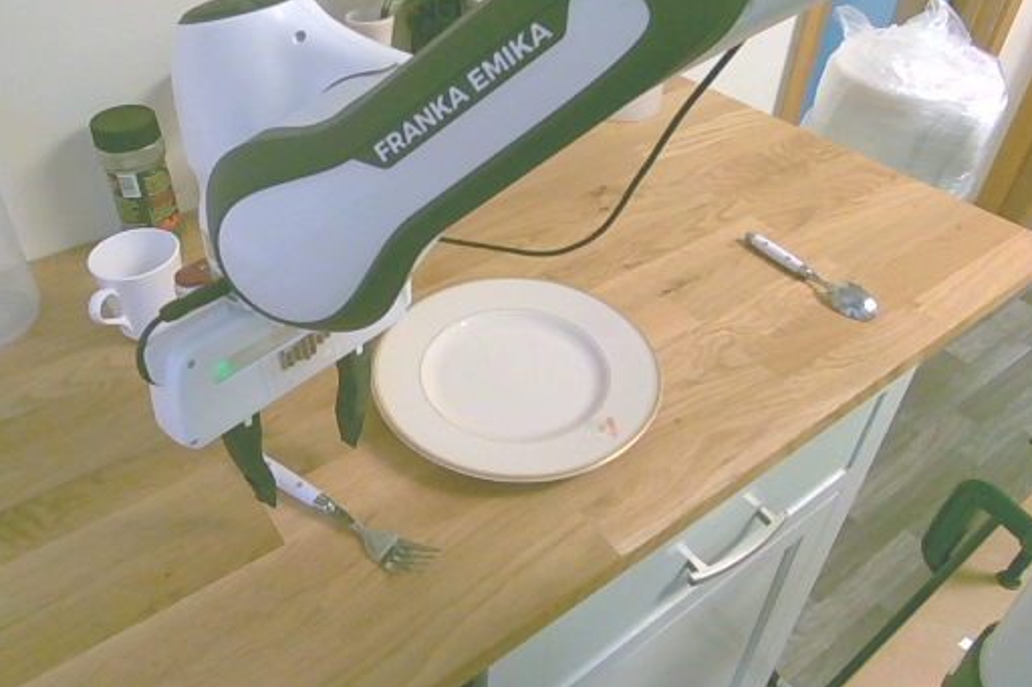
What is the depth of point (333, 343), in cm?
54.8
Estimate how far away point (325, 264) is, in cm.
32.7
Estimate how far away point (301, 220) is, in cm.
32.1
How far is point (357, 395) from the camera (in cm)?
60.0
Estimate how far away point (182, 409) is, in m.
0.468
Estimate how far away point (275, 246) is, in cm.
32.7
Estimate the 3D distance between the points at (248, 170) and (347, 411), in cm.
32.4
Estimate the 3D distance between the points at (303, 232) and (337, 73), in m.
0.121
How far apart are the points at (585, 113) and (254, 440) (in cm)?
35.2
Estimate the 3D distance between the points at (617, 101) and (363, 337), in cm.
33.2
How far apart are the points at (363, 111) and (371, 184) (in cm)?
2.8
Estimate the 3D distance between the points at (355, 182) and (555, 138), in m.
0.081
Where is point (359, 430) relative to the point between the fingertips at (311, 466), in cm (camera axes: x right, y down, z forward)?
3.6, -2.5, 1.2
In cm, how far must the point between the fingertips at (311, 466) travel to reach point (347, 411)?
4.9
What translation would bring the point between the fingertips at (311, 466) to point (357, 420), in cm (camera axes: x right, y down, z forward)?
3.5, -3.5, 0.6
